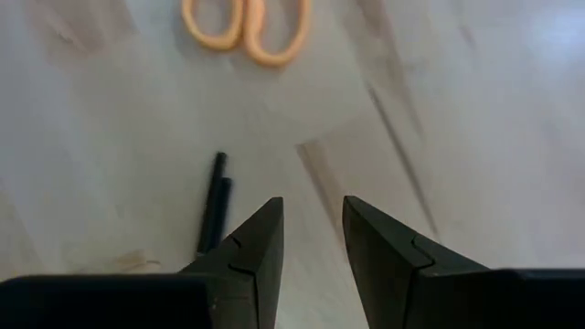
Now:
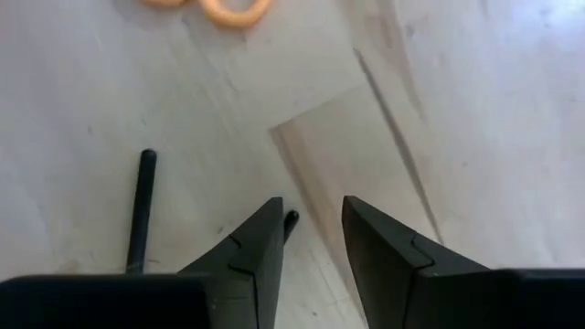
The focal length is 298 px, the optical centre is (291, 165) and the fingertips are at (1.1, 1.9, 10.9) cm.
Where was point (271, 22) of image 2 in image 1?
[300, 62]
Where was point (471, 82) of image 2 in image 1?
[464, 110]
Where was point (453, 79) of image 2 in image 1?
[449, 107]
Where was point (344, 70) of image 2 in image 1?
[356, 99]
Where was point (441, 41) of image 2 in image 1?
[437, 77]
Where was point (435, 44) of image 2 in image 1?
[432, 80]
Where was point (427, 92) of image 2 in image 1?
[426, 117]
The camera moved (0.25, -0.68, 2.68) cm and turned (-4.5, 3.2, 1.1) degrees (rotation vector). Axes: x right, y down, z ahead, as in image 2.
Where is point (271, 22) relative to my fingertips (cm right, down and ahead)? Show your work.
Match in image 1: (300, 62)
Lens distortion: small
Without the rotation = (300, 62) rotated by (4.5, -3.2, -1.1) degrees = (281, 35)
Disparity in y = 35 − 22 = 13 px
Pixels from centre = 35 − 165 = -130 px
Depth = (focal length × move down − pixels from centre × move ahead) ÷ disparity = (298 × (-0.68) − (-130) × 2.68) ÷ 13 = (-202.64 − (-348.4)) ÷ 13 = 145.76 ÷ 13 = 11.2 cm
Right of the camera = (x − centre x) × depth ÷ focal length = (271 − 291) × 11.2 ÷ 298 = -0.8 cm
Down from the camera = (y − centre y) × depth ÷ focal length = (22 − 165) × 11.2 ÷ 298 = -5.4 cm
From the fingertips = (right, down, depth) − fingertips = (-0.8, -5.4, 11.2) − (1.1, 1.9, 10.9) = (-1.9, -7.3, 0.3) cm
Would the fingertips close on that exact spot? no
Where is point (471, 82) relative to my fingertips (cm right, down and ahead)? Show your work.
Match in image 1: (464, 110)
Lens distortion: small
Without the rotation = (464, 110) rotated by (4.5, -3.2, -1.1) degrees = (444, 84)
Disparity in x = 444 − 471 = -27 px
Pixels from centre = 444 − 291 = 153 px
Depth = (focal length × move right − pixels from centre × move ahead) ÷ disparity = (298 × 0.25 − 153 × 2.68) ÷ (-27) = (74.5 − 410.04) ÷ (-27) = -335.54 ÷ (-27) = 12.4 cm
Right of the camera = (x − centre x) × depth ÷ focal length = (471 − 291) × 12.4 ÷ 298 = 7.5 cm
Down from the camera = (y − centre y) × depth ÷ focal length = (82 − 165) × 12.4 ÷ 298 = -3.5 cm
From the fingertips = (right, down, depth) − fingertips = (7.5, -3.5, 12.4) − (1.1, 1.9, 10.9) = (6.4, -5.4, 1.5) cm
Would the fingertips close on that exact spot? no
